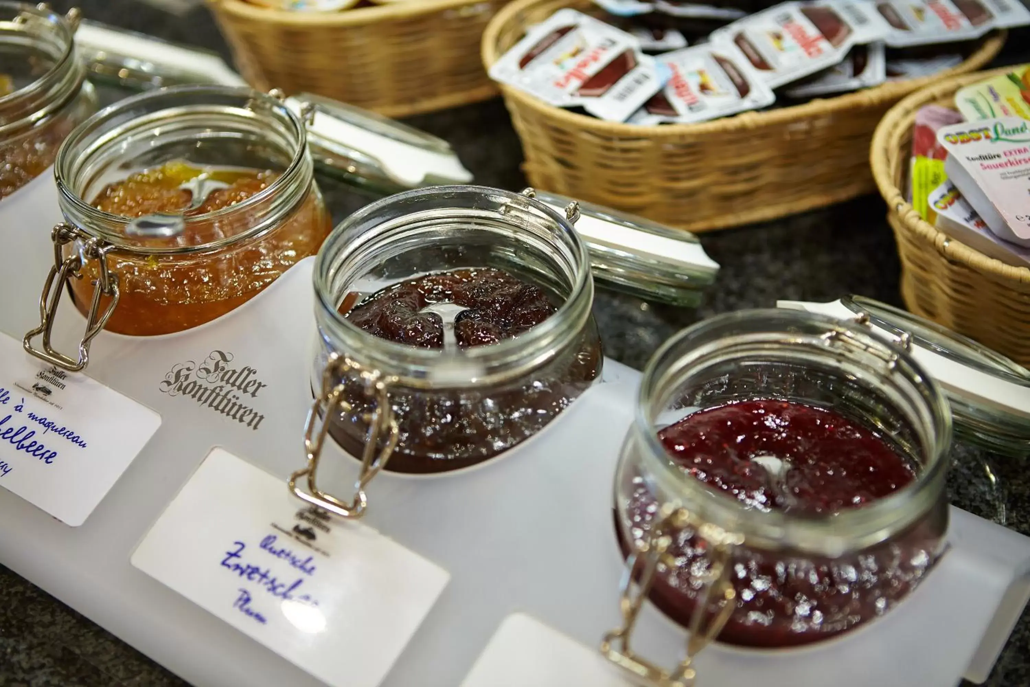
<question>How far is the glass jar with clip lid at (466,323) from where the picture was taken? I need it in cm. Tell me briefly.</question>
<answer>Around 43 cm.</answer>
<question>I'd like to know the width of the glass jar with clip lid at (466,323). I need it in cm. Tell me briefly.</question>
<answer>Somewhere near 9 cm.</answer>
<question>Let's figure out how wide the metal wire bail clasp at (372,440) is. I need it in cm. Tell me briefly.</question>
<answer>3 cm, roughly.</answer>
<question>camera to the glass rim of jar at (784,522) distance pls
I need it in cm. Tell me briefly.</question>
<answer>35 cm or so.</answer>
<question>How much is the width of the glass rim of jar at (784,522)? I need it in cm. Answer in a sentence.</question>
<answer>I'd say 9 cm.</answer>
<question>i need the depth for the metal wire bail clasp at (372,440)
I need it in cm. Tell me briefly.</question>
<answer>39 cm.</answer>
